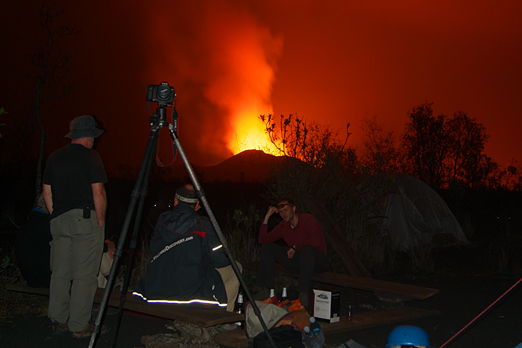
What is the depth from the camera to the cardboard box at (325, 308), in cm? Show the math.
Opposite edges: (326, 290), (326, 322)
Actual size parallel to the image plane ≈ 32.8 cm
Apparent size = 322 - 290 = 32 px
Focal length ≈ 450 px
Depth = focal length * actual size / apparent size = 450 * 32.8 / 32 = 461.2 cm
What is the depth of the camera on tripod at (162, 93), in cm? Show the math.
Opposite edges: (146, 94), (175, 94)
Actual size parallel to the image plane ≈ 22.0 cm
Apparent size = 175 - 146 = 29 px
Depth = focal length * actual size / apparent size = 450 * 22.0 / 29 = 341.4 cm
